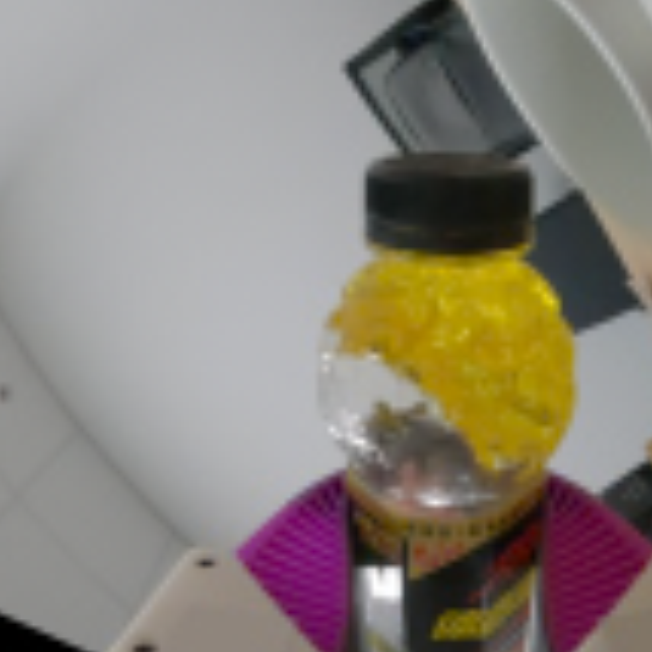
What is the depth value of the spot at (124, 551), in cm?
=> 189.9 centimetres.
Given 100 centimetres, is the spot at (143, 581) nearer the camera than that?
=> No.
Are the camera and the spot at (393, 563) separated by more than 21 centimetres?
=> No.
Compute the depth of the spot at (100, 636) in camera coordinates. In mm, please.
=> 1520 millimetres.
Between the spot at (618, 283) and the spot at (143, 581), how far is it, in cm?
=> 202.9 centimetres.
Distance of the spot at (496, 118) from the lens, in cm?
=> 98.5 centimetres.
